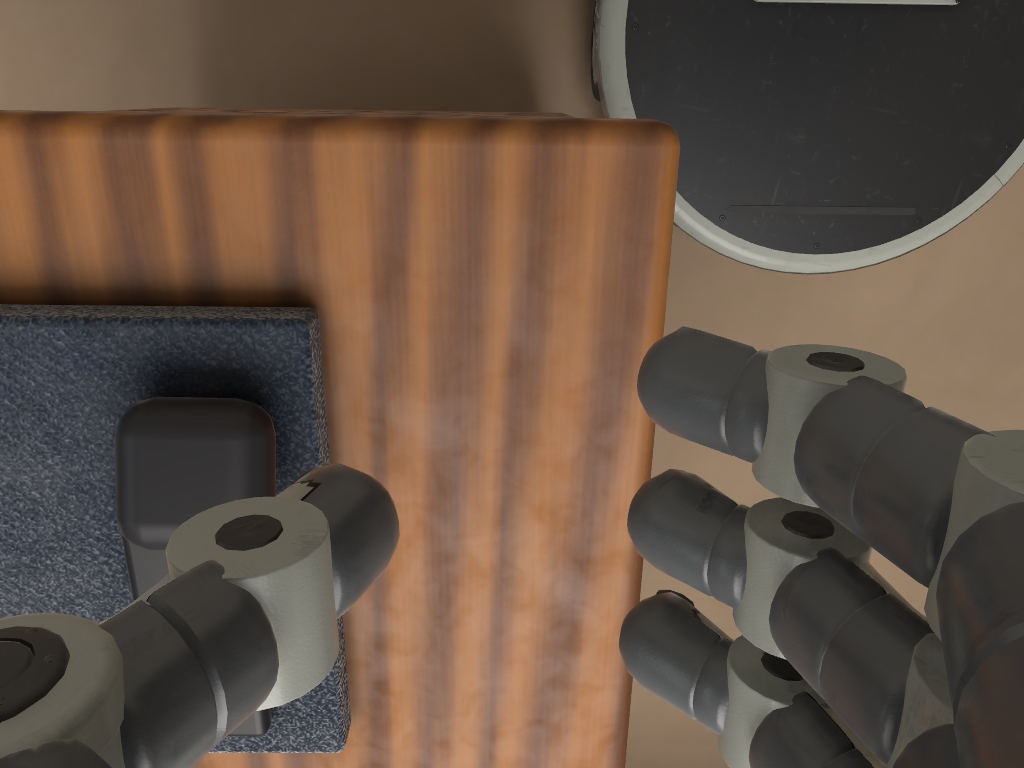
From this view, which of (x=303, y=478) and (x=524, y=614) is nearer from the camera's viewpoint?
(x=303, y=478)

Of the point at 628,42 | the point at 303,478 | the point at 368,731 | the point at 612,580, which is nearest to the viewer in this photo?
the point at 303,478

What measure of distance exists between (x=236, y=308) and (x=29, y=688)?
406 mm

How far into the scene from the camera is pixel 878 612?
11.2cm

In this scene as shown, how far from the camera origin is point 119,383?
18.09 inches

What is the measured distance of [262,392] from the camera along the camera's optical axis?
1.518ft

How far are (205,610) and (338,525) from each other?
0.100 feet

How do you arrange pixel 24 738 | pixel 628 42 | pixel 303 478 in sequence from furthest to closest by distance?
pixel 628 42, pixel 303 478, pixel 24 738

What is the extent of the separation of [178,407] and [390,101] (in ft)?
2.862

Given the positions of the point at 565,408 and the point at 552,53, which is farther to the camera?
the point at 552,53

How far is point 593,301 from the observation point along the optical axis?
1.574 feet

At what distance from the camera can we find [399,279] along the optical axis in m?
0.473

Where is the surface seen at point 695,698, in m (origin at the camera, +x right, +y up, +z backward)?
(0.036, -0.062, -0.149)

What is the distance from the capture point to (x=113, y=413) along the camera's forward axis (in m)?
0.466

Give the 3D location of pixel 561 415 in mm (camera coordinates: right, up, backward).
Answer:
(33, -21, -508)

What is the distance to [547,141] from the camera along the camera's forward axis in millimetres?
445

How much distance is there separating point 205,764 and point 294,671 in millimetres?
596

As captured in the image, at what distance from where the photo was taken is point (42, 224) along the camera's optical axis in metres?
0.458

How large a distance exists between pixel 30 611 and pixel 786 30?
3.140ft

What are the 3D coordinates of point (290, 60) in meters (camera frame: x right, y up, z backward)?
(-0.336, 0.491, -1.152)

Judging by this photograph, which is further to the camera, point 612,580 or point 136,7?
point 136,7

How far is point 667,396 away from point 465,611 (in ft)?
1.519

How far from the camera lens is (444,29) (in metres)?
1.139
